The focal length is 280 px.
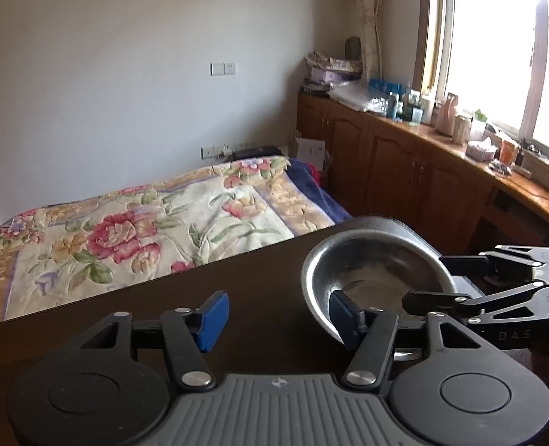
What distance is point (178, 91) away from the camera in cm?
151.7

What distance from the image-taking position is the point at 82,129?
133.9 cm

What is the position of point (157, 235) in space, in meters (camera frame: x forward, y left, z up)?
(0.842, 0.375, -0.037)

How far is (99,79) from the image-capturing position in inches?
49.02

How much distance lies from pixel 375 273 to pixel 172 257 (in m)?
0.67

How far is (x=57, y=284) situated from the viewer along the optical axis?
62.2cm

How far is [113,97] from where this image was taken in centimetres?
134.3

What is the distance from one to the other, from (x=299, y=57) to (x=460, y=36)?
1104 mm

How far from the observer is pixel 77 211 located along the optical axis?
0.91m

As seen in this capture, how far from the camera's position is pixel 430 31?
1.16 metres

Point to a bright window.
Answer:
(503,48)

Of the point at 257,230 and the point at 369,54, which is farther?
the point at 369,54

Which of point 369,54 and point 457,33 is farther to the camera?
point 369,54

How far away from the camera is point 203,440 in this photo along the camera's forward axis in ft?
0.14

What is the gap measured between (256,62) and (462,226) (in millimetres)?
1540

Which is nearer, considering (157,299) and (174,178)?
(157,299)

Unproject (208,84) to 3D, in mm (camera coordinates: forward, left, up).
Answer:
(1580, 416, 870)

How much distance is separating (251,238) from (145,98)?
1225 millimetres
